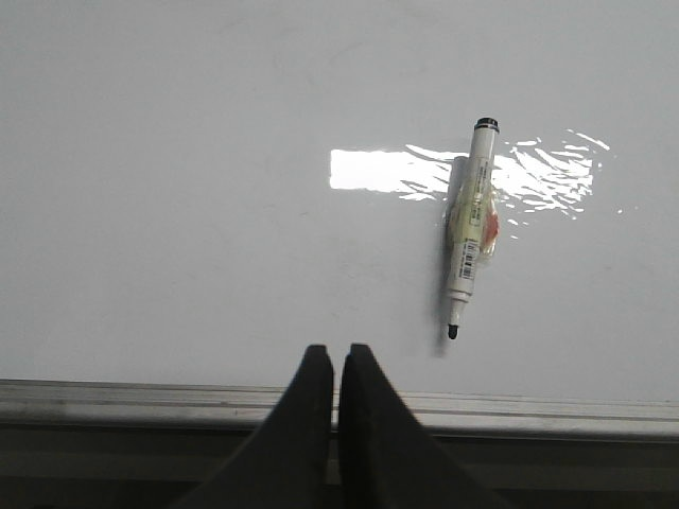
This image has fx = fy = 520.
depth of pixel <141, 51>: 36.8 centimeters
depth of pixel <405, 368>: 30.5 centimeters
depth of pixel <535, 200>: 34.6 centimeters
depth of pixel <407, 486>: 6.6 centimeters
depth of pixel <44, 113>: 34.6 centimeters
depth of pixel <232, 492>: 6.4 centimeters
